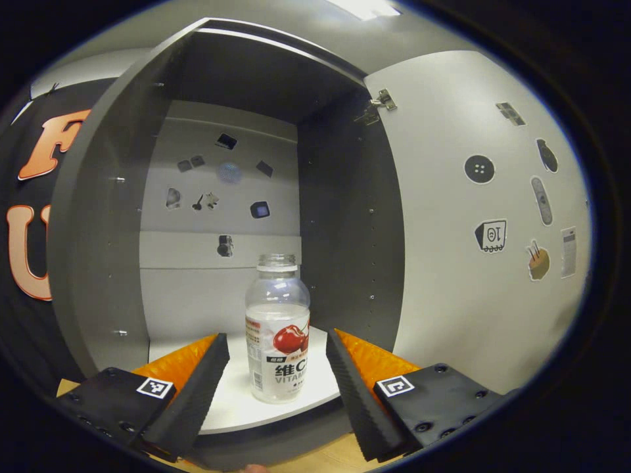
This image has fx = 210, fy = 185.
Operator: How far off is the white shelf located at (244, 394) from whoever took this picture? Answer in a sentence.
Robot: The white shelf located at (244, 394) appears at a camera distance of 17.5 cm.
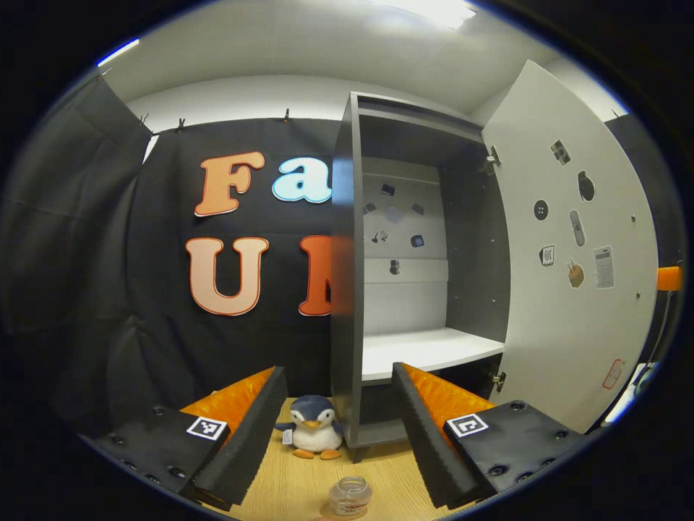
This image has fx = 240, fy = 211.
Operator: How far off is the spot at pixel (501, 354) from whoever took this picture? Answer in a sentence.
Robot: The spot at pixel (501, 354) appears at a camera distance of 39.4 cm.
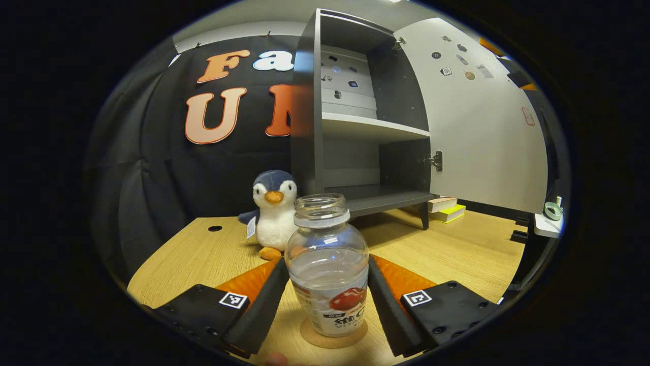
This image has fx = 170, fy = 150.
Operator: How far off is the grey cabinet located at (307, 127) from whoever took this picture? Answer in a sentence.
Robot: The grey cabinet located at (307, 127) appears at a camera distance of 31.0 cm.
